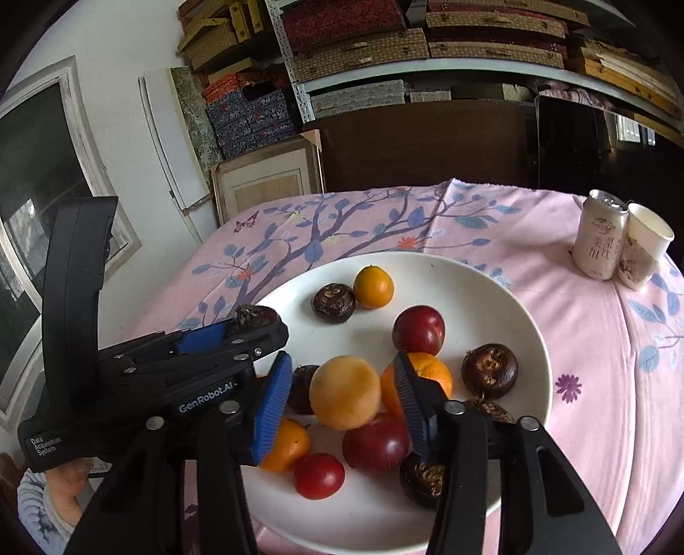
Depth estimate for the spot at pixel (223,295), please. A rough figure will do. Don't use digits.
Answer: Thirty-four centimetres
what is distance between the spot at pixel (163,302) and the spot at pixel (281,177)
A rough figure will do. Don't use digits.
Answer: Eighty-nine centimetres
I'd like to know which is nearer the camera: the spot at pixel (342,76) or the spot at pixel (440,266).
Answer: The spot at pixel (440,266)
What's the range from the camera to the spot at pixel (194,304)? A rough figure will do. Don't use digits.
Answer: Thirty-four centimetres
